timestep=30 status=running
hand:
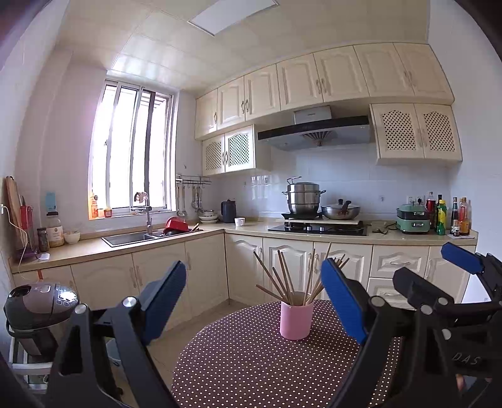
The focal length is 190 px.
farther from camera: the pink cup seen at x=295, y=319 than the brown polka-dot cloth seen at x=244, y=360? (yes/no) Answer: Yes.
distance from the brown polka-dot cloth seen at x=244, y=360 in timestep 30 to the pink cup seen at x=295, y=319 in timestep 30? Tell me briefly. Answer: That's roughly 15.1 centimeters.
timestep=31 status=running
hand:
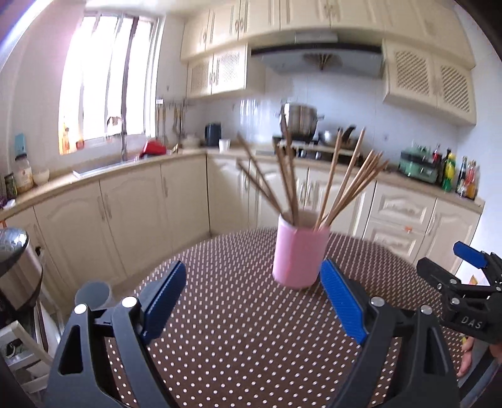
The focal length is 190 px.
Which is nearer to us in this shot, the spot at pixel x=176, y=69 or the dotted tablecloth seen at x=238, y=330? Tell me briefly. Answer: the dotted tablecloth seen at x=238, y=330
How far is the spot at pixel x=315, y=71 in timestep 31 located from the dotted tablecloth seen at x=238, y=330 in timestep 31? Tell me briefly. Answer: Roughly 176.7 centimeters in a straight line.
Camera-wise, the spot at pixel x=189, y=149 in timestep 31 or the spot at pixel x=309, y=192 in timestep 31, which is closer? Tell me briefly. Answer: The closer one is the spot at pixel x=309, y=192 in timestep 31.
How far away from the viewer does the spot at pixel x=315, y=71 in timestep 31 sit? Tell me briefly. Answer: Roughly 126.4 centimeters from the viewpoint.
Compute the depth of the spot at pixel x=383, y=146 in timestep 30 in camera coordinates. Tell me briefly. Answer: That's 110.3 centimeters.
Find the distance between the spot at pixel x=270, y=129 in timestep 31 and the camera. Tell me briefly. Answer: It's 169.7 centimeters away.
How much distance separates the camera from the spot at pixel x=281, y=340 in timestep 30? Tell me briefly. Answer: I'd say 39.6 centimeters.
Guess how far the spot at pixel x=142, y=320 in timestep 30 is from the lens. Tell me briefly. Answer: Somewhere near 6.2 centimeters.
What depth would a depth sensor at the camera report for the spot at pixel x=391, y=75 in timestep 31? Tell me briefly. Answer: Looks like 76.7 centimeters.
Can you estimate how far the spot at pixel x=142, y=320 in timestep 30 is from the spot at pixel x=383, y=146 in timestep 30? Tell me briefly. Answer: Close to 151.8 centimeters.
